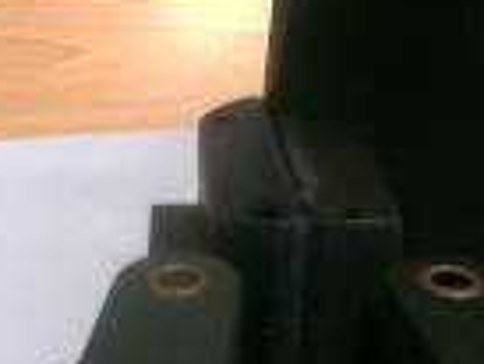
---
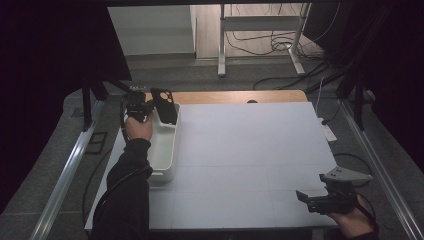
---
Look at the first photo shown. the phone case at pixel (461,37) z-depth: 11.4 centimetres
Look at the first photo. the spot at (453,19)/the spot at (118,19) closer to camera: The spot at (453,19)
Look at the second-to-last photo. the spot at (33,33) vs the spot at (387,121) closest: The spot at (387,121)
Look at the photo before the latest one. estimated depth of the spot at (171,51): 32.2 centimetres
